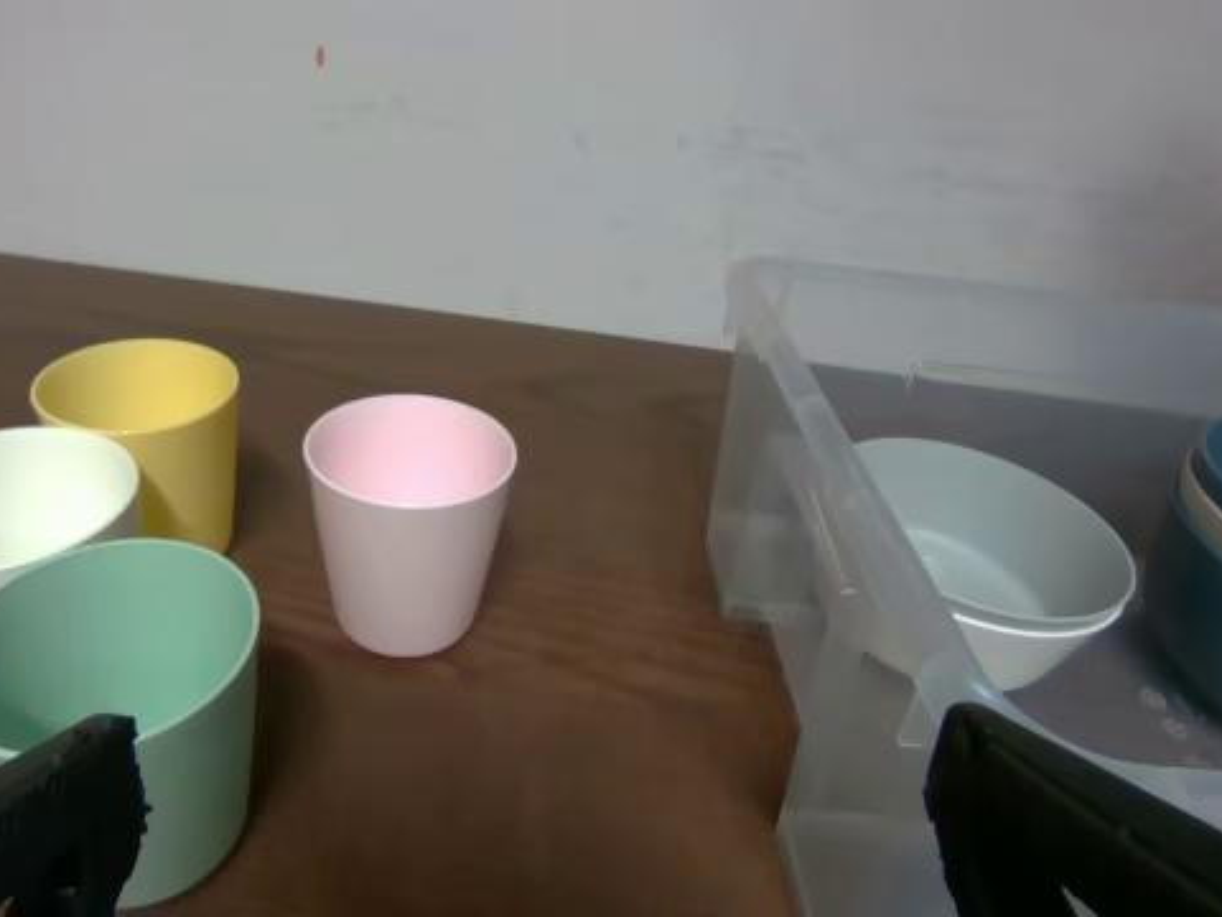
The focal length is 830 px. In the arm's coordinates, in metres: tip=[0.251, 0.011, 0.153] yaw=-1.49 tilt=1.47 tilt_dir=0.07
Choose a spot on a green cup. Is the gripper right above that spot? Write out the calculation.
Green cup: at (115, 632)
Where the gripper would land: below the picture
Error right in the picture ≈ -0.110 m
Error up in the picture ≈ 0.123 m
Picture right, in the arm's axes = (cos(yaw), sin(yaw)) = (cos(-1.49), sin(-1.49)) = (0.081, -0.997)
Picture up, in the arm's axes = (-sin(yaw), cos(yaw)) = (0.997, 0.081)
Move = error right × picture right + error up × picture up = -0.110 × (0.081, -0.997) + 0.123 × (0.997, 0.081) = (0.114, 0.120) m
Target = tip + move = (0.251, 0.011) + (0.114, 0.120) = (0.365, 0.131) m
Distance to move = √(0.114² + 0.120²) = 0.166 m
Lined up (within 0.02 m)? 0.166 ≥ 0.02, so no
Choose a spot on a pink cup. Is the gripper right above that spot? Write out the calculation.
Pink cup: at (408, 454)
Where the gripper would land: below the picture
Error right in the picture ≈ -0.034 m
Error up in the picture ≈ 0.228 m
Picture right, in the arm's axes = (cos(yaw), sin(yaw)) = (cos(-1.49), sin(-1.49)) = (0.081, -0.997)
Picture up, in the arm's axes = (-sin(yaw), cos(yaw)) = (0.997, 0.081)
Move = error right × picture right + error up × picture up = -0.034 × (0.081, -0.997) + 0.228 × (0.997, 0.081) = (0.225, 0.052) m
Target = tip + move = (0.251, 0.011) + (0.225, 0.052) = (0.476, 0.063) m
Distance to move = √(0.225² + 0.052²) = 0.231 m
Lined up (within 0.02 m)? 0.231 ≥ 0.02, so no
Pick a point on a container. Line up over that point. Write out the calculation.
Container: at (1078, 383)
Where the gripper would land: below the picture
Error right in the picture ≈ 0.264 m
Error up in the picture ≈ 0.275 m
Picture right, in the arm's axes = (cos(yaw), sin(yaw)) = (cos(-1.49), sin(-1.49)) = (0.081, -0.997)
Picture up, in the arm's axes = (-sin(yaw), cos(yaw)) = (0.997, 0.081)
Move = error right × picture right + error up × picture up = 0.264 × (0.081, -0.997) + 0.275 × (0.997, 0.081) = (0.296, -0.241) m
Target = tip + move = (0.251, 0.011) + (0.296, -0.241) = (0.547, -0.230) m
Distance to move = √(0.296² + (-0.241)²) = 0.382 m
Lined up before the move (within 0.02 m)? 0.382 ≥ 0.02, so no
